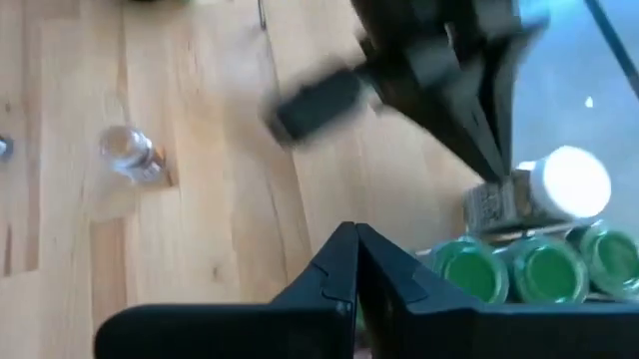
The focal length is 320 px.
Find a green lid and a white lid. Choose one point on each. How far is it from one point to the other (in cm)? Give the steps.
Green lid: pixel (462, 259), depth ≈ 18.0 cm
White lid: pixel (571, 188), depth ≈ 20.0 cm
Offset across the image ≈ 8.6 cm
Depth offset = 20.0 - 18.0 = 2.0 cm
Straight-line distance = √(offset across the image² + depth offset²) = √(8.6² + 2.0²) = 8.8 cm
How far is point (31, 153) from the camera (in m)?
0.32
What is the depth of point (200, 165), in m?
0.34
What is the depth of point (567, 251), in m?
0.19
